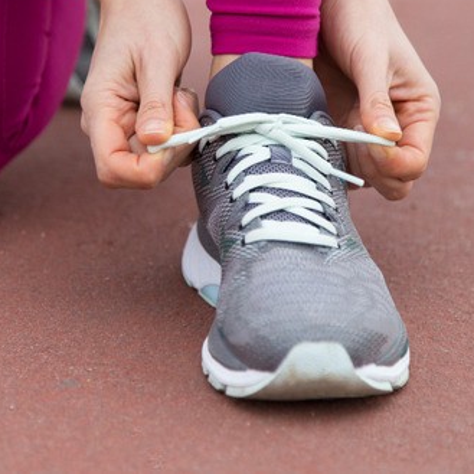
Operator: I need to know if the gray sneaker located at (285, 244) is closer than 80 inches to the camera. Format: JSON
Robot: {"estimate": true}
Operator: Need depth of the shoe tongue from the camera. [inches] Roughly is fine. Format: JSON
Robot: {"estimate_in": 39}
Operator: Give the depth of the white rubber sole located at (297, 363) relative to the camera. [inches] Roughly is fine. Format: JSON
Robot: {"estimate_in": 35}
